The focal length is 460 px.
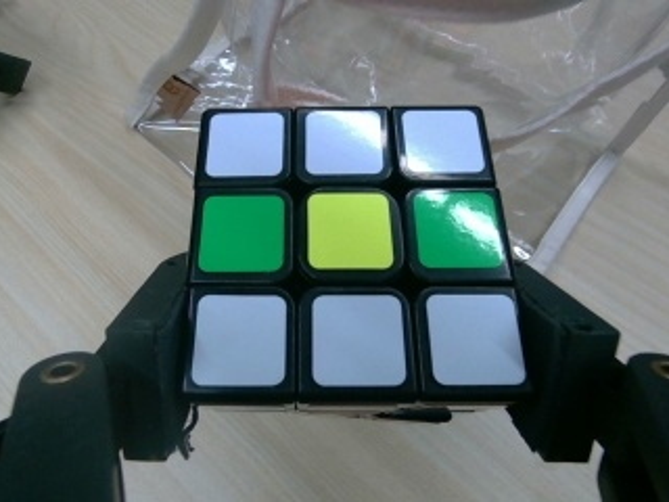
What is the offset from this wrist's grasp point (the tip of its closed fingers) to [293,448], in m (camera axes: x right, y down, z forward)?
(-0.019, 0.083, 0.092)

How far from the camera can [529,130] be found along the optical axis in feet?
0.99

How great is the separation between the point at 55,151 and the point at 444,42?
10.78 inches

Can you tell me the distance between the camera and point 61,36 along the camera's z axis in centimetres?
31.0

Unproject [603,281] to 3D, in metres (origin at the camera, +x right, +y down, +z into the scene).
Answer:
(0.145, 0.016, 0.257)

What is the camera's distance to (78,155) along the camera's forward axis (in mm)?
265

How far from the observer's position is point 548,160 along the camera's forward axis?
0.29m

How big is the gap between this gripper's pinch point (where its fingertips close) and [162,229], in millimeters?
168

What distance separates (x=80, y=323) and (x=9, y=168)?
0.12 meters

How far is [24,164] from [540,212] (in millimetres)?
309

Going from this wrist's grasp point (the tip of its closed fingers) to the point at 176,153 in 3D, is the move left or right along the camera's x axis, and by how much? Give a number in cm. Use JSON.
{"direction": "left", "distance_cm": 9.7}

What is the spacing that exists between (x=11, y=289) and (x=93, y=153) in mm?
93

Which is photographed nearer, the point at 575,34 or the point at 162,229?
the point at 162,229

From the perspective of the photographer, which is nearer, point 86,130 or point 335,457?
point 335,457

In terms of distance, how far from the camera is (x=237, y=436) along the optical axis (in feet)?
0.67

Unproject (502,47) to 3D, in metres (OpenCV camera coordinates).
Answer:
(0.120, -0.147, 0.335)

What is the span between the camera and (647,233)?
0.897 ft

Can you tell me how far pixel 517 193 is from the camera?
278mm

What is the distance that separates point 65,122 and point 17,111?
0.03 metres

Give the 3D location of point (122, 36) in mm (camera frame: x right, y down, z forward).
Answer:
(-152, -154, 313)

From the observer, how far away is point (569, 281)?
255 millimetres

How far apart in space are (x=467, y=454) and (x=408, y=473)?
0.03 metres

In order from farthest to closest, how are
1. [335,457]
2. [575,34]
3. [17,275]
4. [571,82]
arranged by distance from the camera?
[575,34] > [571,82] > [17,275] > [335,457]

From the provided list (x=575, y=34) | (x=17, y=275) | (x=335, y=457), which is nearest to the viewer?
(x=335, y=457)

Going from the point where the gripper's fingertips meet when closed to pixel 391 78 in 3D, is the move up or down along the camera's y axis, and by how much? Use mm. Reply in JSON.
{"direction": "up", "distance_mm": 124}

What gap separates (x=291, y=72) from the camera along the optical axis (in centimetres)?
30.7
